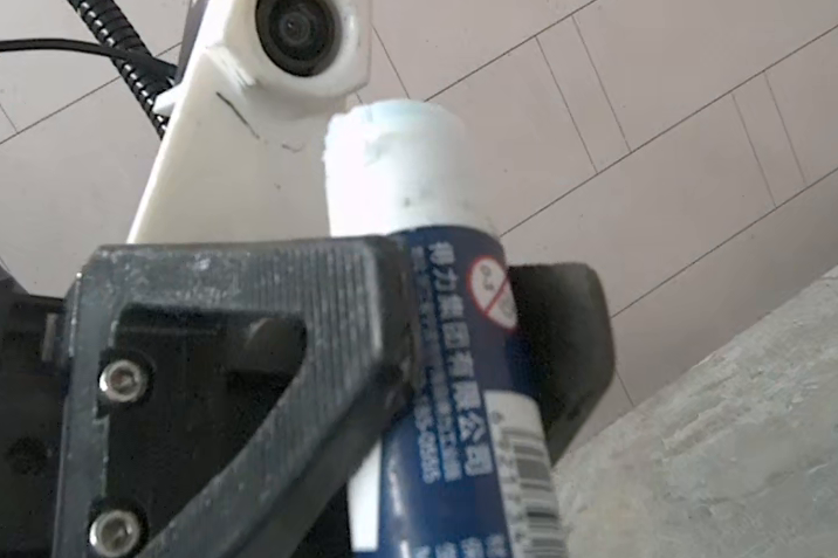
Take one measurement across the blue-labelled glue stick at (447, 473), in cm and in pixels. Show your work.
Physical size ≈ 2.3 cm
Endpoints: (349, 487), (548, 460)
Apparent size = √((548 − 349)² + (487 − 460)²) = 201 px
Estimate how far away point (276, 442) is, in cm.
9.5
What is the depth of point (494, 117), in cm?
69.3
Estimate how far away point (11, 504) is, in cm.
13.5
